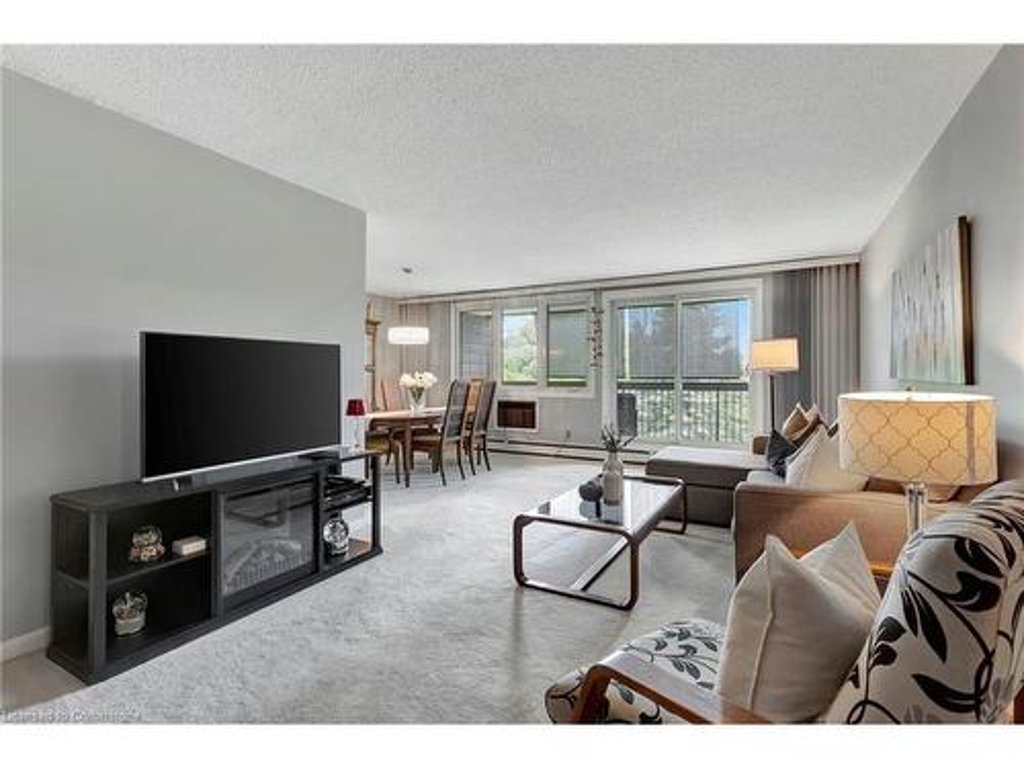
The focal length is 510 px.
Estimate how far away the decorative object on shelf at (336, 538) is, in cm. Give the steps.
Opposite edges: (336, 514), (336, 557)
Physical span ≈ 25.2 cm
Span in pixels = 557 - 514 = 43 px
Distance from the camera = focal length × physical span / span in pixels = 510 × 25.2 / 43 = 298.9 cm
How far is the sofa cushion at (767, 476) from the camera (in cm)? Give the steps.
Opposite edges: (746, 478), (782, 479)
Physical span ≈ 23.9 cm
Span in pixels = √((782 - 746)² + (479 - 478)²) = 36 px
Distance from the camera = focal length × physical span / span in pixels = 510 × 23.9 / 36 = 338.6 cm
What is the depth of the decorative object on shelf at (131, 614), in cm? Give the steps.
Opposite edges: (129, 591), (129, 635)
Physical span ≈ 18.0 cm
Span in pixels = 635 - 591 = 44 px
Distance from the camera = focal length × physical span / span in pixels = 510 × 18.0 / 44 = 208.6 cm
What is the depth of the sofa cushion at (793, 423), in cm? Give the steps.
Opposite edges: (807, 409), (782, 436)
Physical span ≈ 26.5 cm
Span in pixels = √((807 - 782)² + (436 - 409)²) = 37 px
Distance from the camera = focal length × physical span / span in pixels = 510 × 26.5 / 37 = 365.3 cm
